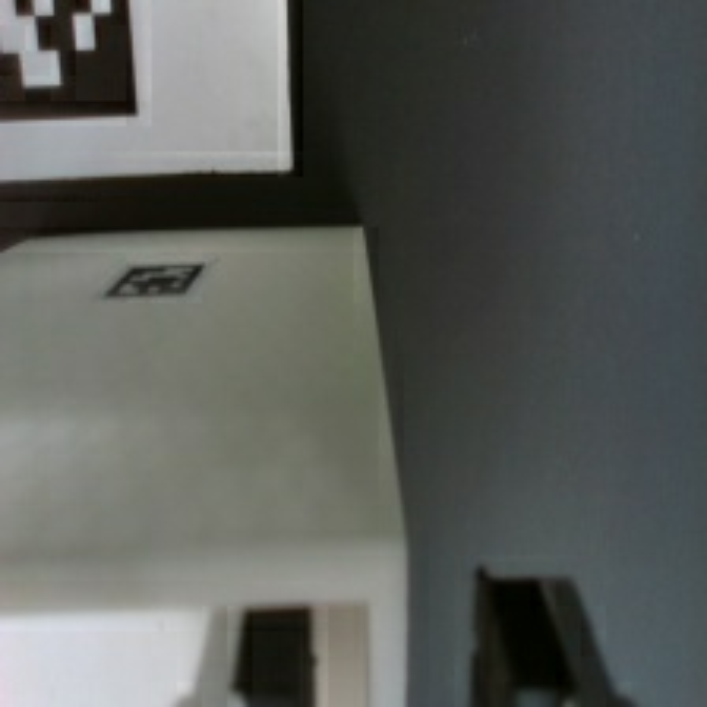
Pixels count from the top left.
> the surface at (645, 661) further than 8.5 cm from cam
yes
> Please tell me the depth of the surface at (396, 244) as seen from the camera.
17.7 cm
> How far apart are the surface at (645, 661) and the surface at (654, 673) in real space, point to point?
0.6 cm
> Need depth of the surface at (528, 96) from the camera.
17.0 cm
> Give me the direct distance from the surface at (563, 149) to the surface at (607, 39).
2.4 cm
